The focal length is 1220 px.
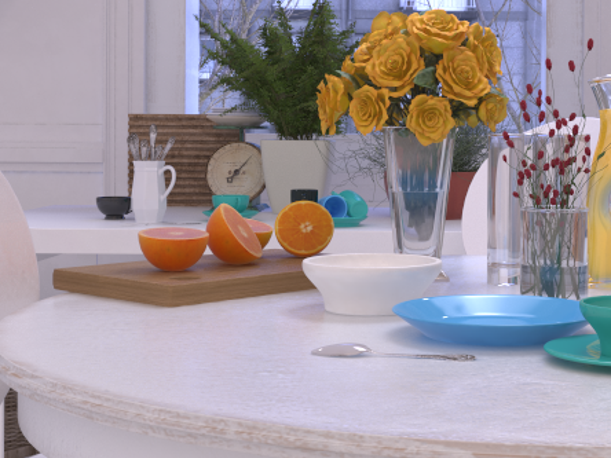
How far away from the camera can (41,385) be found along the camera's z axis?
0.96 meters

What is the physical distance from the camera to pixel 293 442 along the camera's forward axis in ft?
2.58

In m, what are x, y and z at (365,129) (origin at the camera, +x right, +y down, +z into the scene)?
(0.07, -0.12, 1.45)

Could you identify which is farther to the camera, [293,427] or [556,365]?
[556,365]

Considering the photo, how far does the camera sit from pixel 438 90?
1.42 meters

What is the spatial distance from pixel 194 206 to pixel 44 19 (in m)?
0.77

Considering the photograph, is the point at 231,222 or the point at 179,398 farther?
the point at 231,222

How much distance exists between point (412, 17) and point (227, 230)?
13.2 inches

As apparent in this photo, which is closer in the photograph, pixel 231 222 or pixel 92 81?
pixel 231 222

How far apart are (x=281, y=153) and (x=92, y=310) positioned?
62.0 inches

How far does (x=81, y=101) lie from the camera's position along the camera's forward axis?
11.5ft

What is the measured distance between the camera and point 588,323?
1079 mm

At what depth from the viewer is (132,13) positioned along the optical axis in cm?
347

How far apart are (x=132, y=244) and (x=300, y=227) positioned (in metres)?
0.95

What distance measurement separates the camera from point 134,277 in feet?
4.56

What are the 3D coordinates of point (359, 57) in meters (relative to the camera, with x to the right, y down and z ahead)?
(0.07, -0.21, 1.51)

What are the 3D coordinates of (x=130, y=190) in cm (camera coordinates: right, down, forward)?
(-44, -10, 318)

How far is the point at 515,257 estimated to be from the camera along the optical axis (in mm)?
1476

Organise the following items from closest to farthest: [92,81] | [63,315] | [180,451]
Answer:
[180,451], [63,315], [92,81]

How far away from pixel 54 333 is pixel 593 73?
8.05ft

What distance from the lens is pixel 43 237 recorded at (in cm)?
250

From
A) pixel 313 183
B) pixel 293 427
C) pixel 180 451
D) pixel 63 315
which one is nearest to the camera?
pixel 293 427

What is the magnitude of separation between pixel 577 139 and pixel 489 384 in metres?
0.66
